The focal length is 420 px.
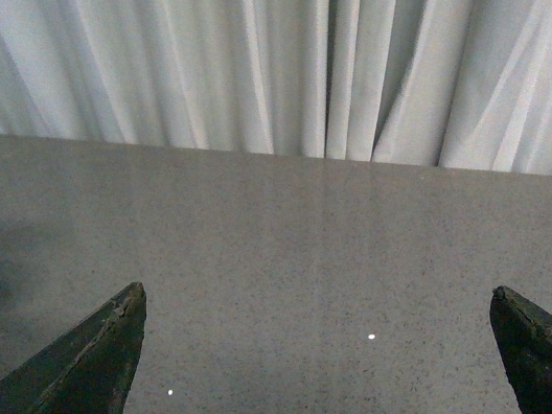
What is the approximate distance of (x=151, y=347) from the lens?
384 mm

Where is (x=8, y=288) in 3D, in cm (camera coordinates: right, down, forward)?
(-29.2, 8.9, 45.9)

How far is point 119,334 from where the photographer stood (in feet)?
0.278

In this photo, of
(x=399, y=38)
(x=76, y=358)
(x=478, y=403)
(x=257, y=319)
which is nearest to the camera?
(x=76, y=358)

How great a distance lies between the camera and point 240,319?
16.01 inches

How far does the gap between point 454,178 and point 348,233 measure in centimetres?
21.6

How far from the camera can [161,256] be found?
19.39 inches

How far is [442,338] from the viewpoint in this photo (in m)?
0.375

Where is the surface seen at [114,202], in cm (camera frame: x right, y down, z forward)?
(-23.2, -0.7, 60.1)

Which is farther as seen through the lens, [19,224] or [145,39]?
[145,39]

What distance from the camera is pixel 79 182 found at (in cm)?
65.3

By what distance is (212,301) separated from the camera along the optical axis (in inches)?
16.87

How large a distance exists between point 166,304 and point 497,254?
36.8cm

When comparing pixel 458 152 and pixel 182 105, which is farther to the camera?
pixel 182 105

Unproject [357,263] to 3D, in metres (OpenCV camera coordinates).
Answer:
(0.091, 0.064, 0.465)

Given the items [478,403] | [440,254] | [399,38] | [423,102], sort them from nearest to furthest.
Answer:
[478,403]
[440,254]
[399,38]
[423,102]

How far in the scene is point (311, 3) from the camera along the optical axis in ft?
1.759

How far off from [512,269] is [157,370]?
14.87 inches

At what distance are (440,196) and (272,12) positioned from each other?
350 millimetres

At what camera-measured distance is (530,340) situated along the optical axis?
0.083 m

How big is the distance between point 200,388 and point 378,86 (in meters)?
0.442

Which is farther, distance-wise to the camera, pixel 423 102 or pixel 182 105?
pixel 182 105

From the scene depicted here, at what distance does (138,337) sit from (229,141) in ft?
2.135
